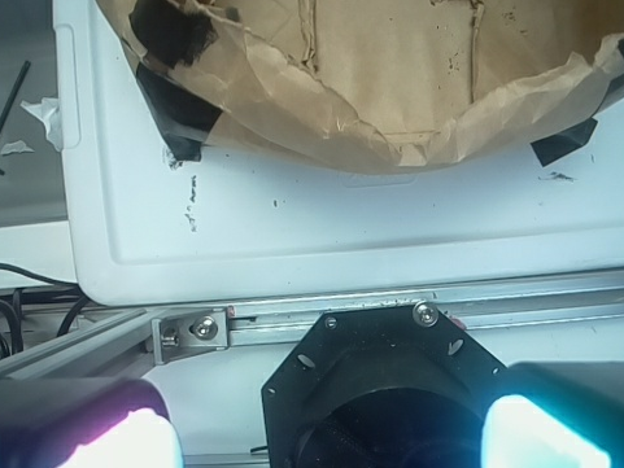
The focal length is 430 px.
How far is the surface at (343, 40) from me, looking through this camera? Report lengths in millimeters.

285mm.

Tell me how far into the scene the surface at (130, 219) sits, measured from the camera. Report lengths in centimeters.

28.4cm.

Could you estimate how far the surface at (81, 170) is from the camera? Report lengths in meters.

0.287m.

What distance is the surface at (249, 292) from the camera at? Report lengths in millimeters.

278mm.

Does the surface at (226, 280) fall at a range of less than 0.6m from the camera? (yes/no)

Yes.

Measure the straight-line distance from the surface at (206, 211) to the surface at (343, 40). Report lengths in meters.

0.145m.

